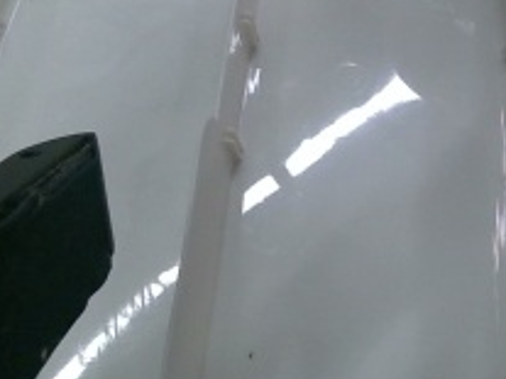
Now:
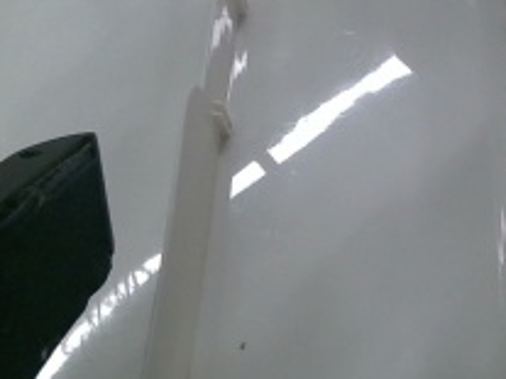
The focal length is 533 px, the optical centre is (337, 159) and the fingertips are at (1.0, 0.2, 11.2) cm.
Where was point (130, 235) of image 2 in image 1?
[148, 253]
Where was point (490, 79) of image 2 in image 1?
[484, 105]
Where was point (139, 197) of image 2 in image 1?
[157, 215]
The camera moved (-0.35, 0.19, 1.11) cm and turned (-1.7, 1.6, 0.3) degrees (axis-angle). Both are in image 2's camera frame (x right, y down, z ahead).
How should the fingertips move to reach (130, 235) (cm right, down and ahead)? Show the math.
Match in image 1: (148, 253)
Lens distortion: small
Without the rotation = (148, 253) rotated by (1.7, -1.6, -0.3) degrees = (132, 239)
Shift in y = 239 - 235 = 4 px, too small to triangulate
Estimated depth ≈ 13.4 cm
Right of the camera = (x - centre x) · depth / focal length = (130 - 337) · 13.4 / 533 = -5.2 cm
Down from the camera = (y - centre y) · depth / focal length = (235 - 159) · 13.4 / 533 = 1.9 cm
From the fingertips = (right, down, depth) - fingertips = (-5.2, 1.9, 13.4) - (1.0, 0.2, 11.2) = (-6.2, 1.7, 2.2) cm
Would the fingertips close on that exact spot? no
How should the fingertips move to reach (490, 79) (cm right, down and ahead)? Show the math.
Match in image 1: (484, 105)
Lens distortion: small
Without the rotation = (484, 105) rotated by (1.7, -1.6, -0.3) degrees = (468, 89)
Shift in x = 468 - 490 = -22 px
Pixels from centre = 468 - 337 = 131 px
Depth = (focal length · move right - pixels from centre · move ahead) / shift = (533 · (-0.35) - 131 · 1.11) / (-22) = (-186.55 - 145.41) / (-22) = -331.96 / (-22) = 15.1 cm
Right of the camera = (x - centre x) · depth / focal length = (490 - 337) · 15.1 / 533 = 4.3 cm
Down from the camera = (y - centre y) · depth / focal length = (79 - 159) · 15.1 / 533 = -2.3 cm
From the fingertips = (right, down, depth) - fingertips = (4.3, -2.3, 15.1) - (1.0, 0.2, 11.2) = (3.3, -2.5, 3.9) cm
Would the fingertips close on that exact spot? no
